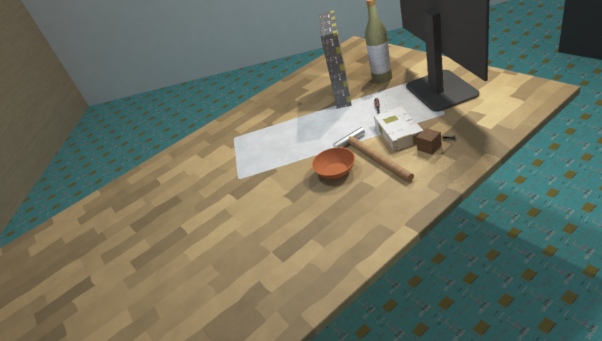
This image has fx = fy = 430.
Point (416,140) sits 1.24 m from the camera.
The camera sees the box located at (334,59) at a depth of 1.43 m.
From the cube located at (429,141) to point (420,65) it is 0.54 m.
The estimated depth of the hammer located at (373,153) from the camera is 1.27 m.
Measured from the camera, the cube located at (429,141) is 1.21 m away.
